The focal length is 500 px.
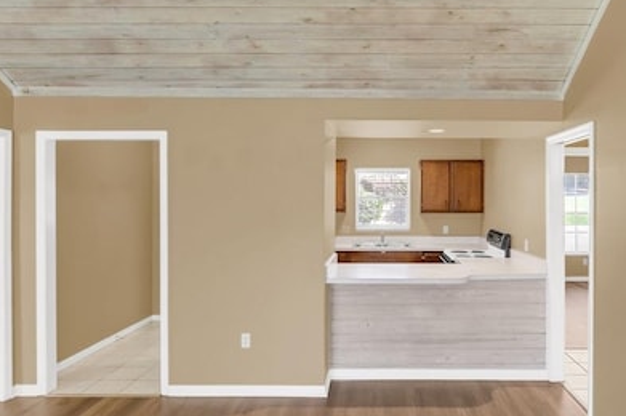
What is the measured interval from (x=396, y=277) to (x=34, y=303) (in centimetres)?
285

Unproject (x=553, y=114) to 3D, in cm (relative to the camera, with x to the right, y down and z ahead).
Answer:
(189, -74, 368)

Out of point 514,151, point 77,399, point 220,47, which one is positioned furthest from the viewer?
point 514,151

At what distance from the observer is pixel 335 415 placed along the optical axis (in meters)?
3.62

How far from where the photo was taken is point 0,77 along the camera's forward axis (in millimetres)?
4080

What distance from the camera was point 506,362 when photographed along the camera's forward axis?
410 centimetres

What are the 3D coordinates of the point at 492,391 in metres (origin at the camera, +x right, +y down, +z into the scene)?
(1.45, 1.47, 3.89)

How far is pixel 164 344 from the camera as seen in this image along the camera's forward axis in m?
4.12

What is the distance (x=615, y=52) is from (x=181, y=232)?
3.30 meters

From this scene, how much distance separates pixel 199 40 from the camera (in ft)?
11.6

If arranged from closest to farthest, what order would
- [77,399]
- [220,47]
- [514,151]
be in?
[220,47] < [77,399] < [514,151]

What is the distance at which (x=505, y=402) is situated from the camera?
3.66 metres

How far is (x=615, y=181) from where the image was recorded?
2.83m

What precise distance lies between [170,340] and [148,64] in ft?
6.87

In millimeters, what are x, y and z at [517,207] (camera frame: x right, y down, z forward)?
(2263, -8, 5236)

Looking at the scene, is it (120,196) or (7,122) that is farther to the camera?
(120,196)

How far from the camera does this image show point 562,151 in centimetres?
393

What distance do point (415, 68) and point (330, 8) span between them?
808 millimetres

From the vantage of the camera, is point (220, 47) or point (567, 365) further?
point (567, 365)

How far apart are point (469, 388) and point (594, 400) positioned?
1053 millimetres

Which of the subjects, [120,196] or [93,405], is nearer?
[93,405]

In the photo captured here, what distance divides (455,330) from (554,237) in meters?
1.16

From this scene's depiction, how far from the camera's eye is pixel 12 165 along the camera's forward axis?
13.9 feet
